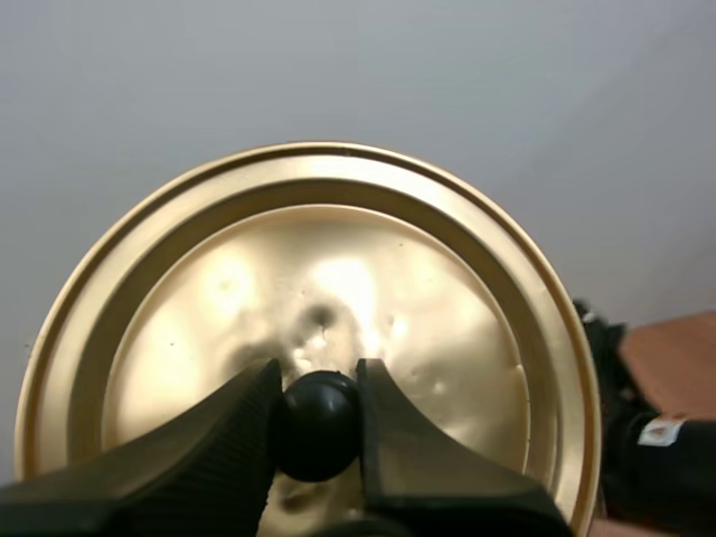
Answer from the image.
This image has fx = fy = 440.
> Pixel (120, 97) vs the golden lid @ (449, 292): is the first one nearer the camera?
No.
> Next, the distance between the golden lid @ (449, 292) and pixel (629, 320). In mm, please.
610
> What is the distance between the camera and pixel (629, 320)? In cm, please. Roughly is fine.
64
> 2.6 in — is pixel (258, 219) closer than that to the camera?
No.
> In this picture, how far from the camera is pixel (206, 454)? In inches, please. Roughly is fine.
3
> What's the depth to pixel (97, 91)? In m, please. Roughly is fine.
0.34
